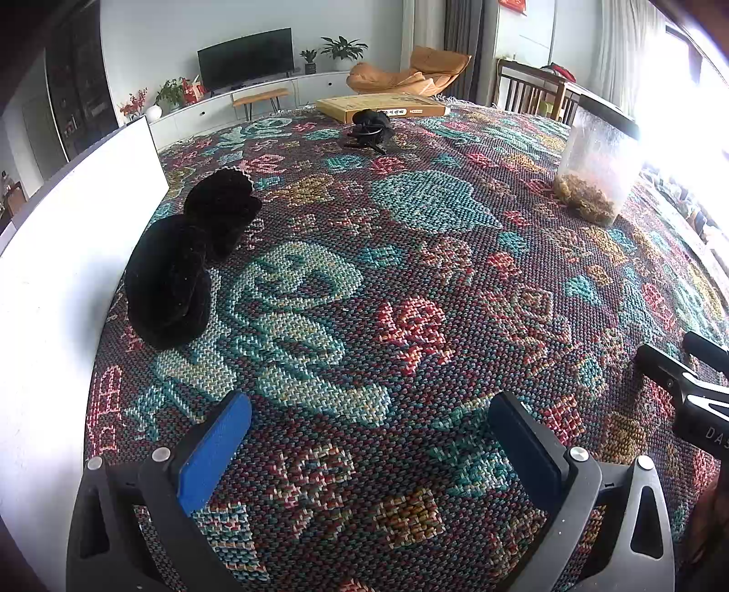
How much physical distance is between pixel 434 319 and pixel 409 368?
3.0 cm

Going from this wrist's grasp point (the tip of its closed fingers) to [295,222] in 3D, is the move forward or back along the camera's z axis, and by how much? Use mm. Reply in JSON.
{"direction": "forward", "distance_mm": 54}

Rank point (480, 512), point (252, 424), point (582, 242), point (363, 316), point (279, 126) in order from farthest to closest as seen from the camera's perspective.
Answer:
point (279, 126) → point (582, 242) → point (363, 316) → point (252, 424) → point (480, 512)

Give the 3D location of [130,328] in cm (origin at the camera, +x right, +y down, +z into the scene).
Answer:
(-15.1, 0.9, 13.1)

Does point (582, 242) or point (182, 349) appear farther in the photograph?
point (582, 242)

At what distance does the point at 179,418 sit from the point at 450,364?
129 millimetres

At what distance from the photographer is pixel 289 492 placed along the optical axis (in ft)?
0.290

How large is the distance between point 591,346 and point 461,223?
0.394 ft

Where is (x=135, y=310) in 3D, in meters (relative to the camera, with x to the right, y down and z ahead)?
(-0.113, -0.001, 0.102)

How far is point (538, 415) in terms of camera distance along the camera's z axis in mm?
105

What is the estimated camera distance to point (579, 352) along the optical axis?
12.1 centimetres

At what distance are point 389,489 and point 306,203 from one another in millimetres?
191

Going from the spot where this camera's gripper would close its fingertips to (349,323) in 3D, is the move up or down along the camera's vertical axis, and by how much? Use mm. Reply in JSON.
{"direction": "up", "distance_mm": 30}

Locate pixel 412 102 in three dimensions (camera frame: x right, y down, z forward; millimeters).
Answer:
(71, -342, 358)

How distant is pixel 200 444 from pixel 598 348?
19.4 centimetres

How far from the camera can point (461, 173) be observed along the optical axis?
233 millimetres

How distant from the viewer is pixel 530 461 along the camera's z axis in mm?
70

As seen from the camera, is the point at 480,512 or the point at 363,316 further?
the point at 363,316

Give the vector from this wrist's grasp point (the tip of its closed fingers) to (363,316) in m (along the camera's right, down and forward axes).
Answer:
(-0.002, -0.033, 0.007)

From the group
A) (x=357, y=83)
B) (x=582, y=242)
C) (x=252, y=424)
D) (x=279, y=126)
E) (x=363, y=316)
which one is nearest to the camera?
(x=252, y=424)

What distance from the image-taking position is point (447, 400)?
0.369ft

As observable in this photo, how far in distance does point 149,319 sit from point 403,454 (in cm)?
12.9

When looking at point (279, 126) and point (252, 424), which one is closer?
point (252, 424)

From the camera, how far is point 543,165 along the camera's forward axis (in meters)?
0.275

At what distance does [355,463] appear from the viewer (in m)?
0.097

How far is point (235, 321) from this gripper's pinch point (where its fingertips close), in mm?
76

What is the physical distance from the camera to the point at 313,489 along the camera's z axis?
0.090 metres
